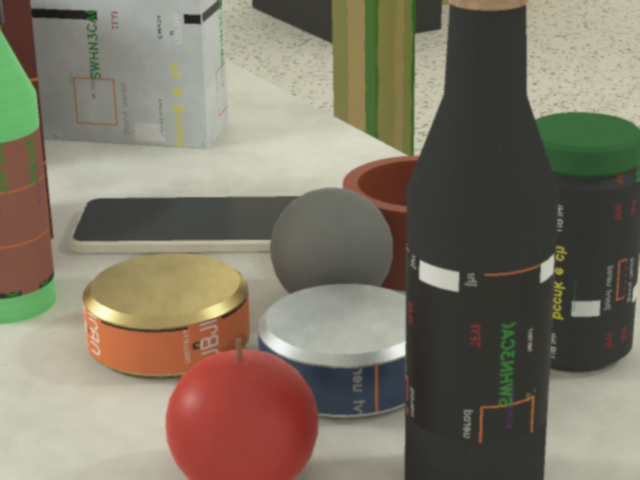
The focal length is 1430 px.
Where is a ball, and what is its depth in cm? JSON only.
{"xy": [330, 241], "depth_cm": 74.3}
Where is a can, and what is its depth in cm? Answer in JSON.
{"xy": [164, 314], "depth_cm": 70.1}
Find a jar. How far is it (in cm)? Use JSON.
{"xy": [594, 237], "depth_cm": 67.7}
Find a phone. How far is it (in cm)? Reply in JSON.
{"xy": [177, 225], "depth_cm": 87.6}
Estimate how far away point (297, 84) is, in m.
3.49
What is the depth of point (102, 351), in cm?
71.6
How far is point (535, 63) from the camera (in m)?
3.62
